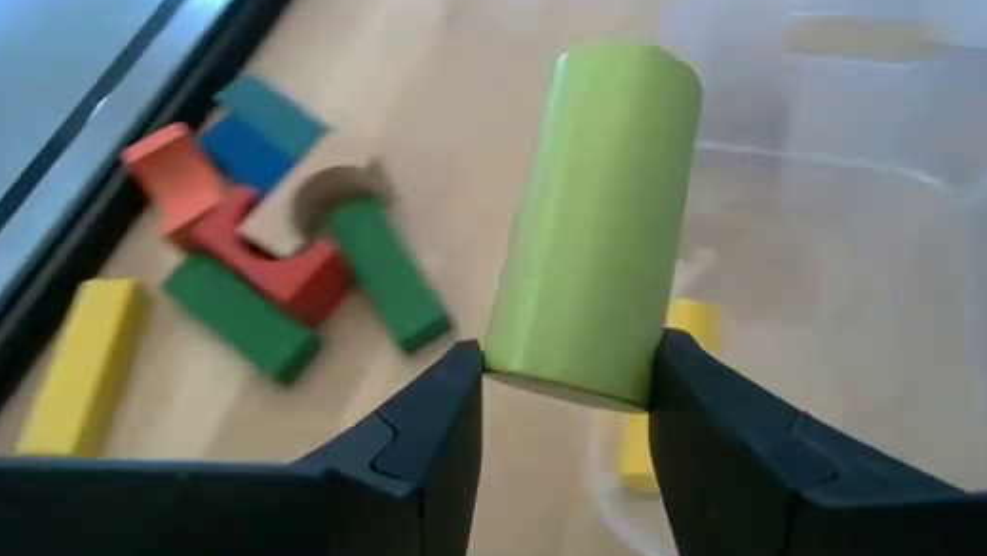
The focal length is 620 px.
If someone behind the camera can't find the light-green cylinder near (588, 267), should I say check to the right or left of the yellow bar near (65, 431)?
=> right
If a ripple spread out evenly in all directions from the camera, which object would it pass first, the light-green cylinder near (588, 267) or the yellow bar?
=> the light-green cylinder
A vertical line sweeps across the photo from left to right. Which does it reach last, the yellow bar or the light-green cylinder near (588, 267)?
=> the light-green cylinder
Pulled directly away from the camera, would the yellow bar lead the way ahead of the light-green cylinder near (588, 267)?
=> yes
